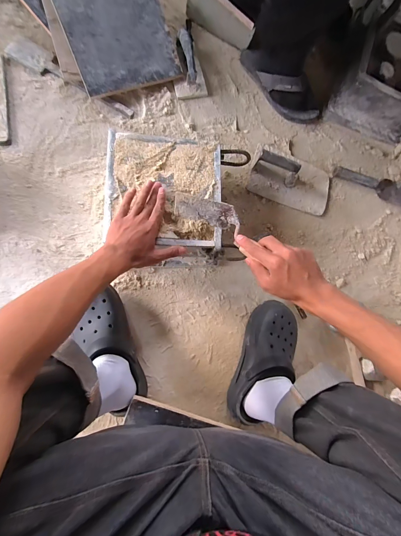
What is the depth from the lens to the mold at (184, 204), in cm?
56.9
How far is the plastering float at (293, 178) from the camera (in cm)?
66.4
